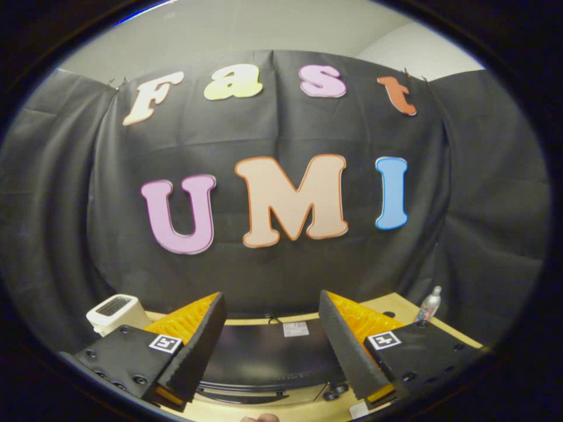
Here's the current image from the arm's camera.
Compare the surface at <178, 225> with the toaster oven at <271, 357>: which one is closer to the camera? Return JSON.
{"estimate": "toaster oven at <271, 357>"}

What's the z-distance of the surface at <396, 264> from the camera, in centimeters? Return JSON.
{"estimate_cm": 67.4}

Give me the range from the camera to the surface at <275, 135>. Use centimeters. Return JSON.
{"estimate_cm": 58.9}

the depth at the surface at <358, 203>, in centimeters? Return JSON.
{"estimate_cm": 62.6}

